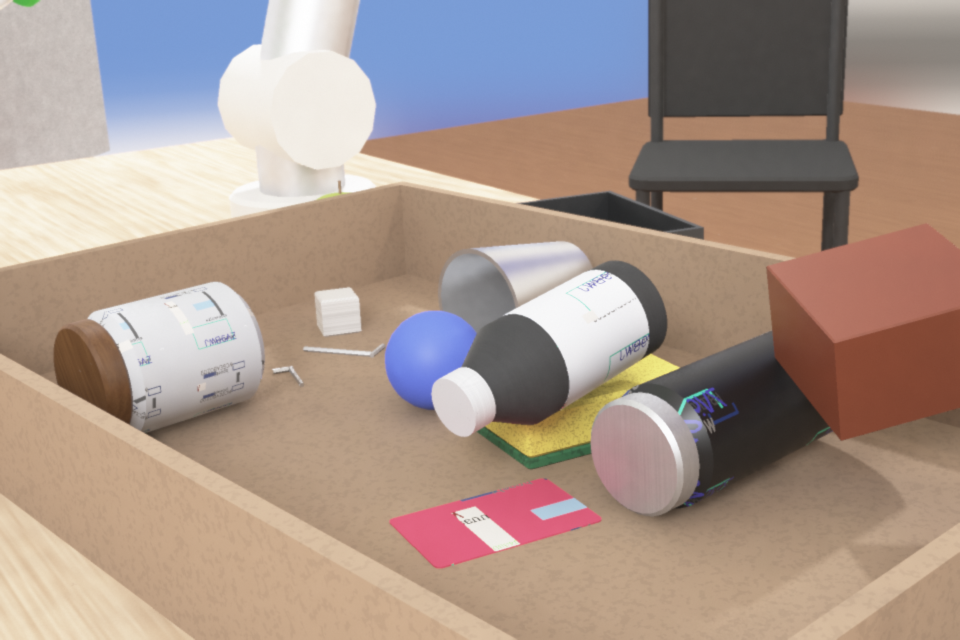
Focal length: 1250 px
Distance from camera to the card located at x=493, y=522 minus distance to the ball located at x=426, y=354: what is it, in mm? -106 millimetres.
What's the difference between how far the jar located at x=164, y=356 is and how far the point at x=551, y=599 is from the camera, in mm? Roughly 157 millimetres farther from the camera.
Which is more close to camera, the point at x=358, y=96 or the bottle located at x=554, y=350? The bottle located at x=554, y=350, it seems.
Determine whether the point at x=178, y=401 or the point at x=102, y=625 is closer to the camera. It looks like the point at x=102, y=625 is nearer.
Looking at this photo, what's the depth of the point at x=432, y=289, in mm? The depth is 951 millimetres.
